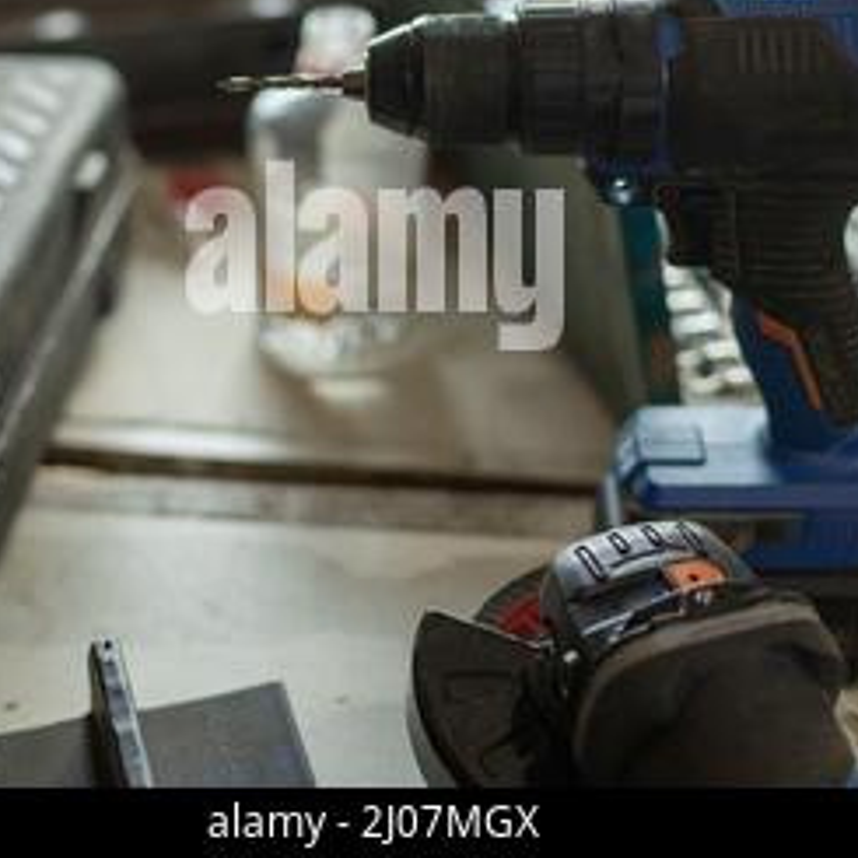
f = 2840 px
The range from the camera to the drill handle is 34.4 in.
The depth of the drill chuck is 32.4 in.
The distance from the camera to pixel (x=414, y=201) is 44.1 in.
Straight-line distance, the drill chuck at pixel (x=527, y=75) to pixel (x=695, y=197): 2.8 in.
Comparing pixel (x=761, y=68) and pixel (x=488, y=478), the more distant object is pixel (x=488, y=478).
From the viewpoint of this photo, the cordless drill is 33.7 in away.
